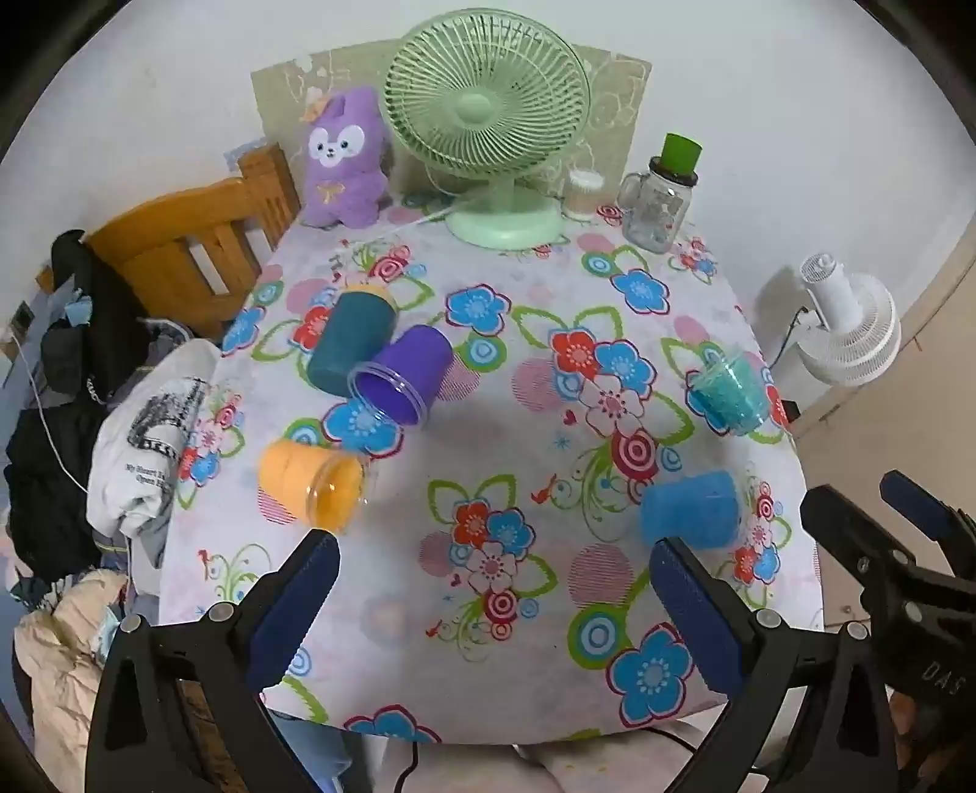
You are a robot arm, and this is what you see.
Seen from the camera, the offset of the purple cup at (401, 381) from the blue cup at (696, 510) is 230 millimeters to the left, 101 millimeters up and 29 millimeters forward.
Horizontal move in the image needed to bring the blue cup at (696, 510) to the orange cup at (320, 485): left.
